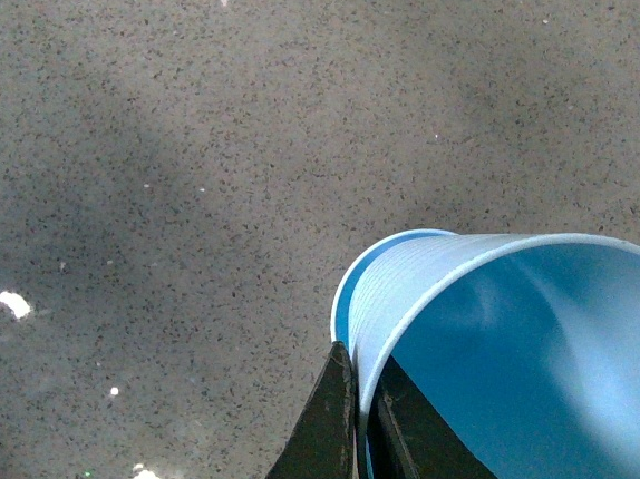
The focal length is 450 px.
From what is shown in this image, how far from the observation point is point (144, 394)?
24.0 cm

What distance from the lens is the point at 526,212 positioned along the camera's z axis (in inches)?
10.34

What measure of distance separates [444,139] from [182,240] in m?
0.17

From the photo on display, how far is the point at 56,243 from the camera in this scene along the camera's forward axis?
25.7 cm

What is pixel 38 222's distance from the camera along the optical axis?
0.850 ft

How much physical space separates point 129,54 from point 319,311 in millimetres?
201

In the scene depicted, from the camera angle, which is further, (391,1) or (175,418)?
(391,1)

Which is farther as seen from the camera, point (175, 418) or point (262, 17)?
point (262, 17)

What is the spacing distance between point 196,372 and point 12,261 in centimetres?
12.6

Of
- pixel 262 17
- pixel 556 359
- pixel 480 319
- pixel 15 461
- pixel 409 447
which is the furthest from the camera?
pixel 262 17

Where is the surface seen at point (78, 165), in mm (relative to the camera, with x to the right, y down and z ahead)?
(-145, -44, 267)

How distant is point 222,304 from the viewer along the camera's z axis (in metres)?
0.25

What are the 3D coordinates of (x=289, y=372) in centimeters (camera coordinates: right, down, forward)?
(-1.7, 7.4, 24.4)

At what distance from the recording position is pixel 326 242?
0.848ft

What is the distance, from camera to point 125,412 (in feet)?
0.78

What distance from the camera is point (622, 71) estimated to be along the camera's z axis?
28.2cm

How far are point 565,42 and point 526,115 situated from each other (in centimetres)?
5.9

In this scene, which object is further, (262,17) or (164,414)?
(262,17)

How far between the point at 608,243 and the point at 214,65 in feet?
0.84

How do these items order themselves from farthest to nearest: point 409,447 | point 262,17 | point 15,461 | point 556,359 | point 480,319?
point 262,17
point 15,461
point 480,319
point 556,359
point 409,447

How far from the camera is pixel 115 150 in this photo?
269 millimetres

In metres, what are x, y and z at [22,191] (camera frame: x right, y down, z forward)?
(-0.177, -0.029, 0.263)

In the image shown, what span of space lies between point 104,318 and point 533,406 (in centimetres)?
22.0
